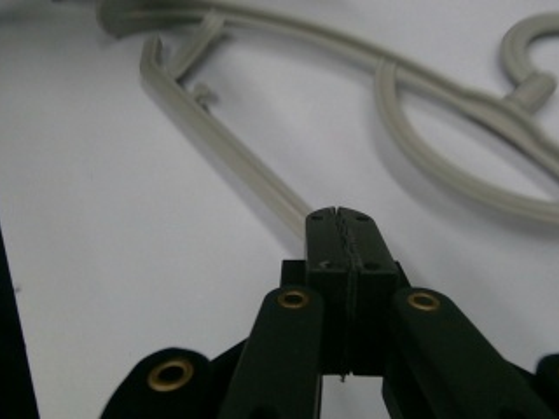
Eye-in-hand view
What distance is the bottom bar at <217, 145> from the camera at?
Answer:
18.5cm
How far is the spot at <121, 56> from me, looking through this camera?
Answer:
23.5cm
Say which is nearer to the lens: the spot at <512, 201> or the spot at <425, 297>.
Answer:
the spot at <425, 297>
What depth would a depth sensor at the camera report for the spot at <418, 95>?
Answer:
18.5cm
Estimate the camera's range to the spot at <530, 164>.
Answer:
15.6cm
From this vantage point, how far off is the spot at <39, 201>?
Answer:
18.7cm
